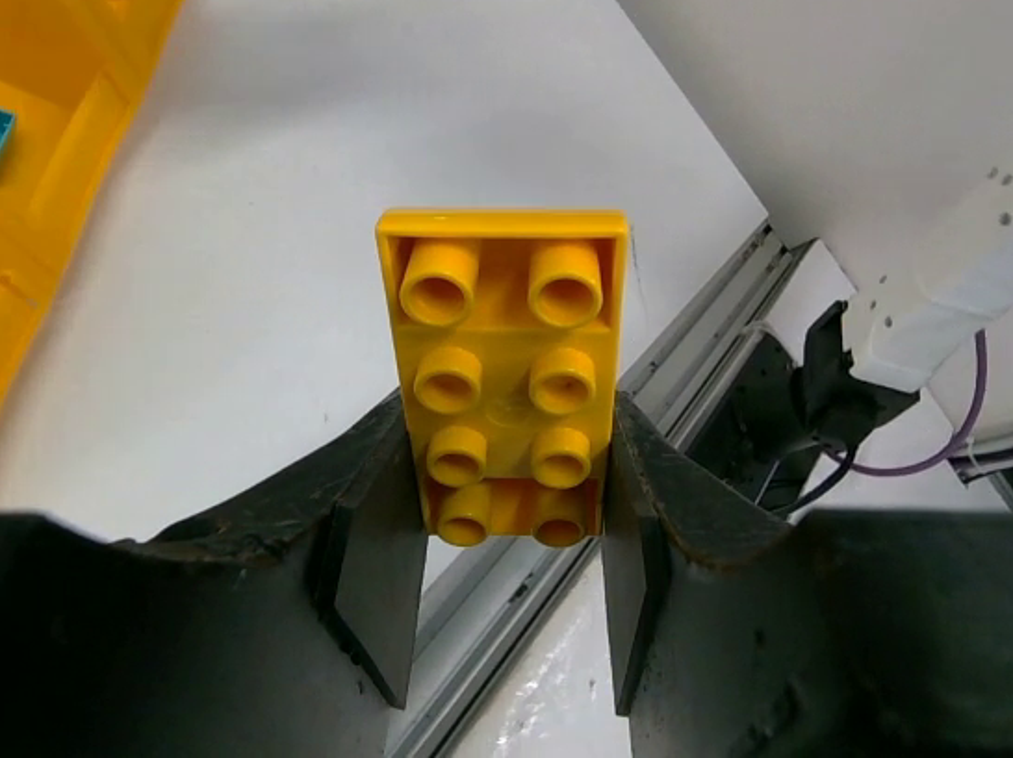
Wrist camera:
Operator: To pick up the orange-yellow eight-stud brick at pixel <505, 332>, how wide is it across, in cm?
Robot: 3.2
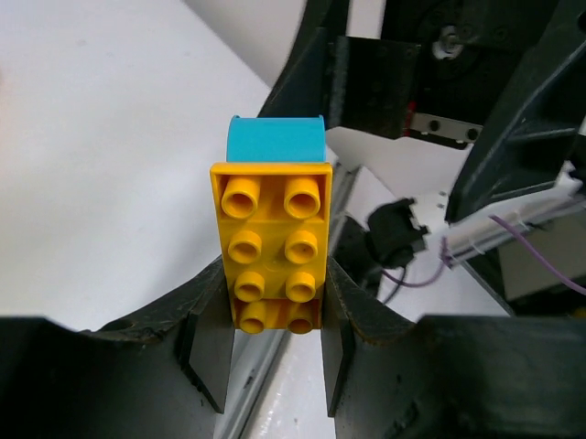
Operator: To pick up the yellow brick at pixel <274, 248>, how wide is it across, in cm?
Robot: 3.3
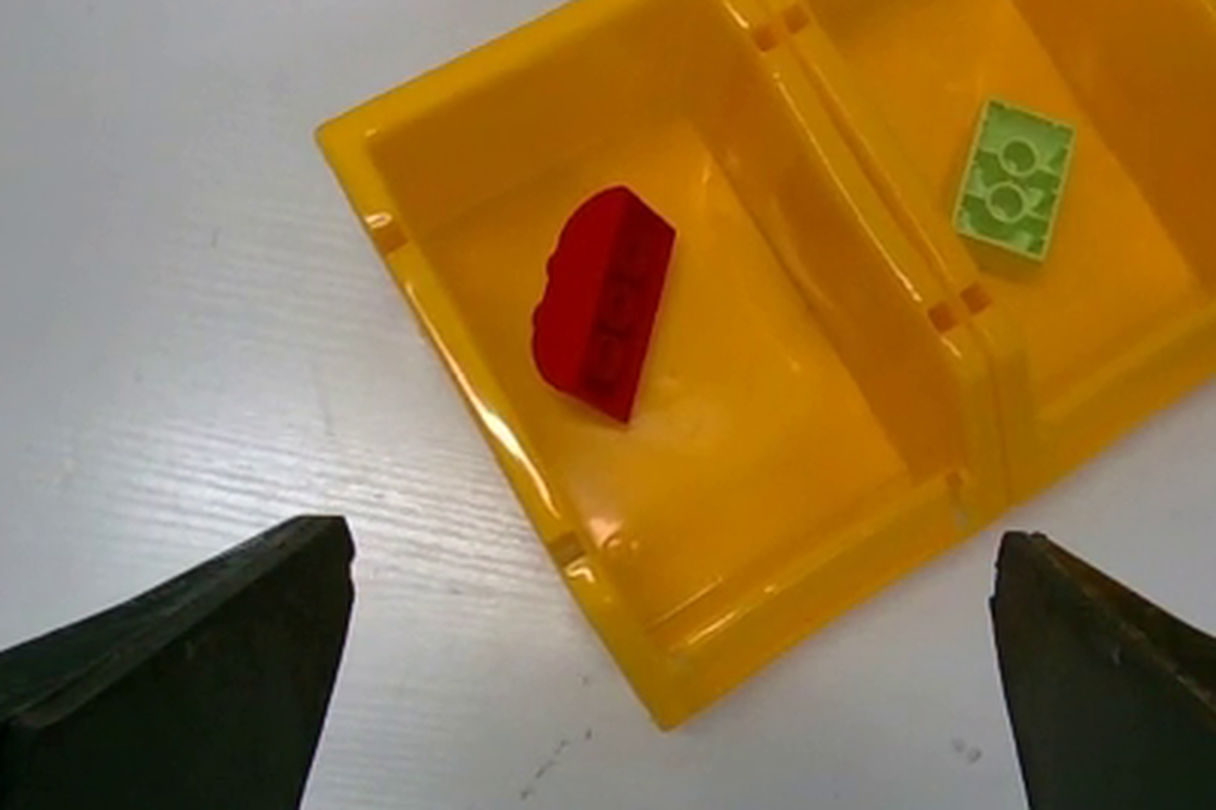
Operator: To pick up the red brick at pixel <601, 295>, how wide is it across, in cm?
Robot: 3.6
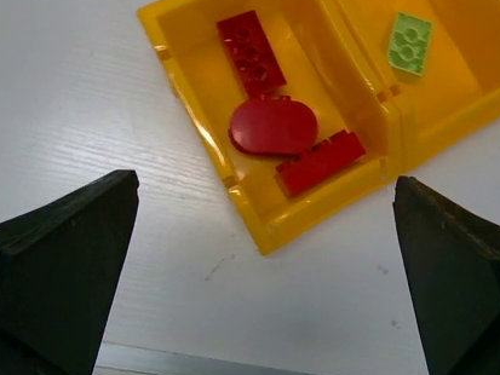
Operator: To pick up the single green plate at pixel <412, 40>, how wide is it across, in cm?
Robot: 3.3
